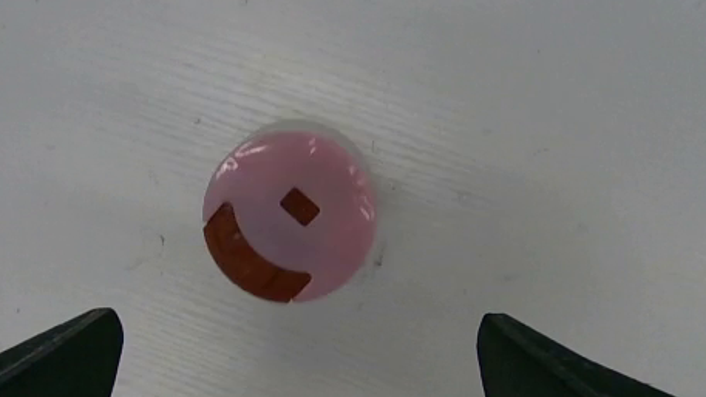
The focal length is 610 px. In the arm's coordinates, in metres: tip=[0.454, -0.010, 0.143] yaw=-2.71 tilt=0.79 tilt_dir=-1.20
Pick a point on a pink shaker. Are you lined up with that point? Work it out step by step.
Pink shaker: at (288, 200)
Going straight down, the gripper lands at: (295, 312)
Gap right in the picture ≈ -0.002 m
Gap up in the picture ≈ 0.031 m
Picture right, in the arm's axes = (cos(yaw), sin(yaw)) = (cos(-2.71), sin(-2.71)) = (-0.908, -0.418)
Picture up, in the arm's axes = (-sin(yaw), cos(yaw)) = (0.418, -0.908)
Move = gap right × picture right + gap up × picture up = -0.002 × (-0.908, -0.418) + 0.031 × (0.418, -0.908) = (0.015, -0.027) m
New position = tip + move = (0.454, -0.010) + (0.015, -0.027) = (0.469, -0.037) m
Distance to move = √(0.015² + (-0.027)²) = 0.031 m
Lined up (within 0.02 m)? 0.031 ≥ 0.02, so no
